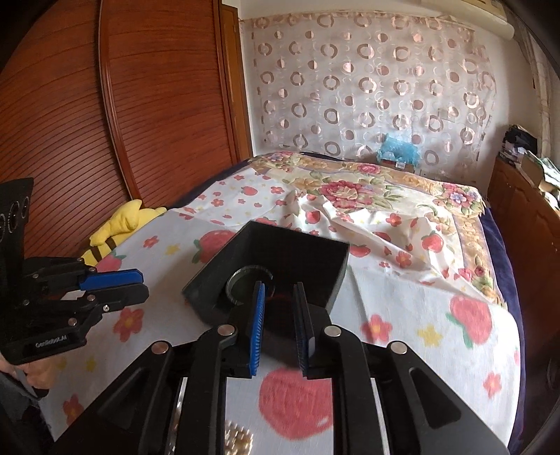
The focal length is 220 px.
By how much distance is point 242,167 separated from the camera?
117.8 cm

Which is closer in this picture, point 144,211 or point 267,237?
point 267,237

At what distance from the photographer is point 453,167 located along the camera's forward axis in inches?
52.77

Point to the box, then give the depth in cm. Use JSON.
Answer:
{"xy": [298, 252], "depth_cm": 25.1}

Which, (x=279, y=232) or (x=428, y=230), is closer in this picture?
(x=279, y=232)

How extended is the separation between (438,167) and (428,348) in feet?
6.235

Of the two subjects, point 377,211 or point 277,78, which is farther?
point 277,78

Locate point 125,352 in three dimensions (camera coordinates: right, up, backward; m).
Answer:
(-0.184, -0.139, -0.179)

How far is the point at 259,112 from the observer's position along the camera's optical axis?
1959 millimetres

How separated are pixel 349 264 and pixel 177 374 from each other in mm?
247

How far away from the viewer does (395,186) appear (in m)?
0.997

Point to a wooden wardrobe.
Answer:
(104, 104)

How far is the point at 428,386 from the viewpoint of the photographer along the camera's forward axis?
4.4 centimetres

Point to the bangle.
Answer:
(244, 271)

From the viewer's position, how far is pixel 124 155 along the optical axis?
65.3cm

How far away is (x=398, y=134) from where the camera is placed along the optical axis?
1518mm

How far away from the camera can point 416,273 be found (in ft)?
1.582

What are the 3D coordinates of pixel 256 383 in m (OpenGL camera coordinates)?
(-0.021, -0.135, -0.164)

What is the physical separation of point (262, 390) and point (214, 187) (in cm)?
91.1

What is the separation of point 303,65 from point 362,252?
5.835 feet
